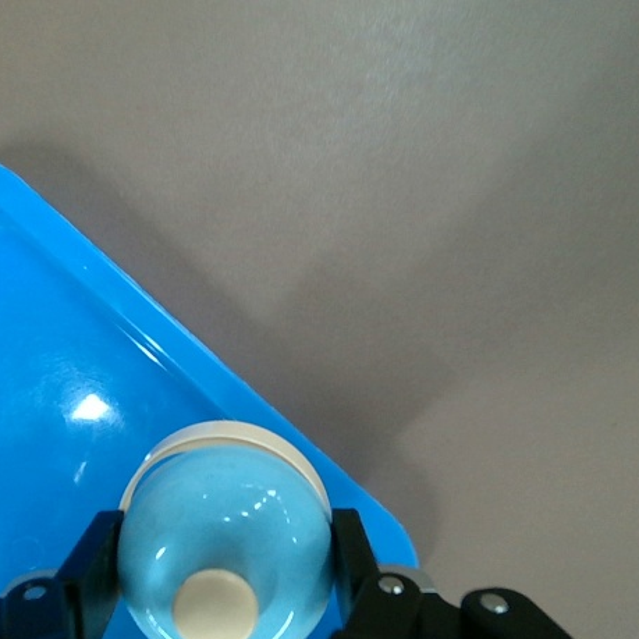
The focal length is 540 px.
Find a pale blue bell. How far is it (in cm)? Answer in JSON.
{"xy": [222, 550], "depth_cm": 12.6}
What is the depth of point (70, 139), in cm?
23.2
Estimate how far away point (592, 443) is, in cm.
23.5
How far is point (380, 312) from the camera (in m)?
0.234
